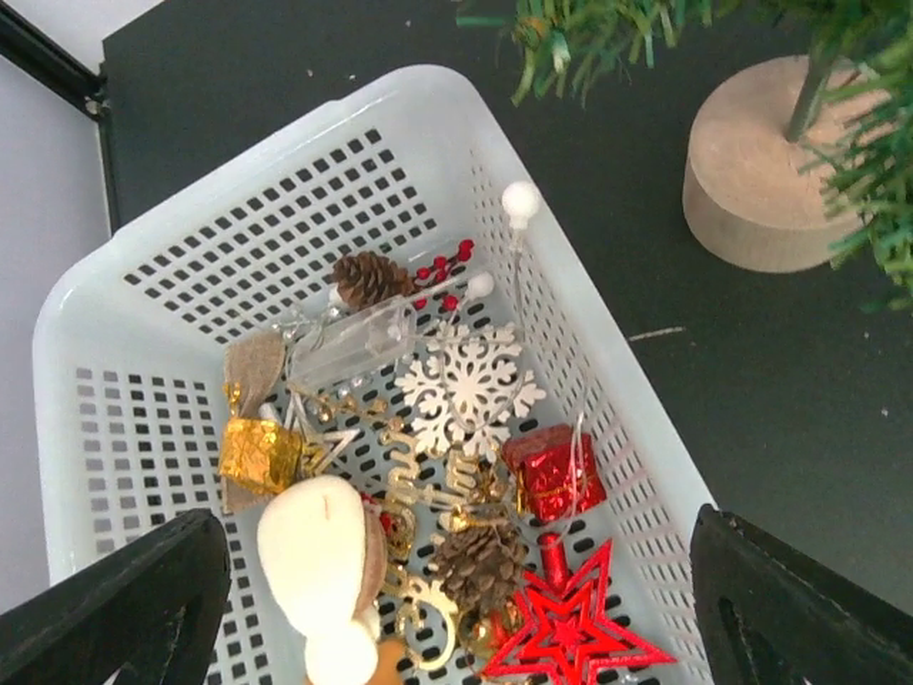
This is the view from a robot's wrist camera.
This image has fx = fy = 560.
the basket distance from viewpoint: 30.2 centimetres
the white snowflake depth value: 31.9 centimetres
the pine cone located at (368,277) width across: 2.9 centimetres
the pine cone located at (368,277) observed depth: 31.8 centimetres
